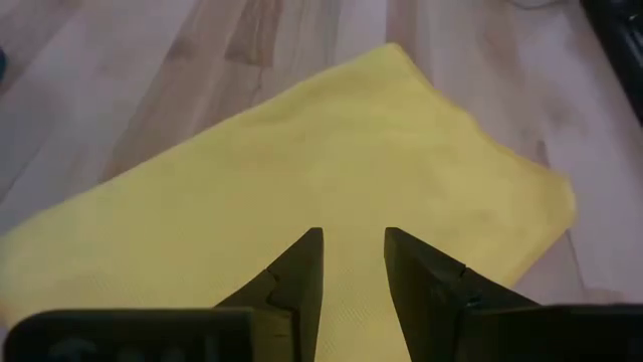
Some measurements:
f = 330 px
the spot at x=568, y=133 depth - 263 mm.
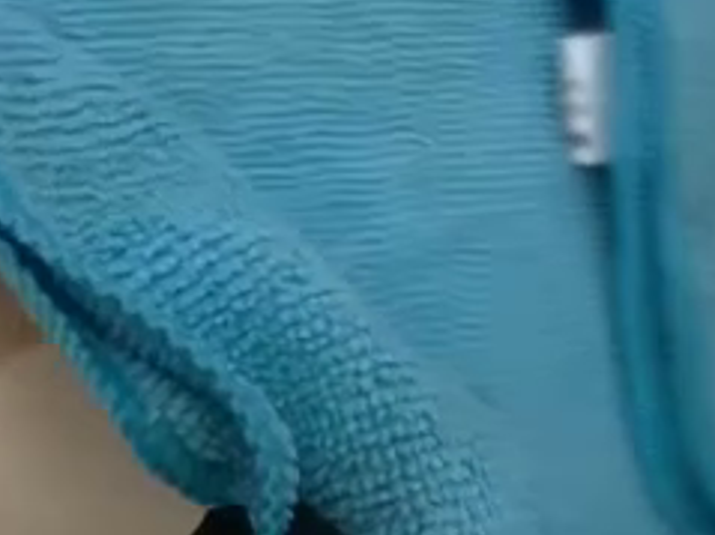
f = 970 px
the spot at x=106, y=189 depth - 129 mm.
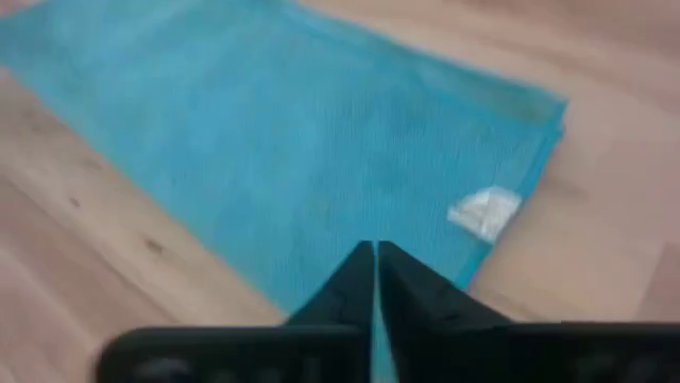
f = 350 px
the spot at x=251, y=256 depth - 180 mm.
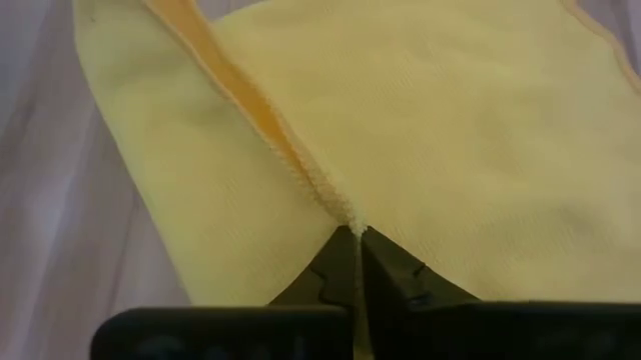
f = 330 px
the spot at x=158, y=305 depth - 138 mm.
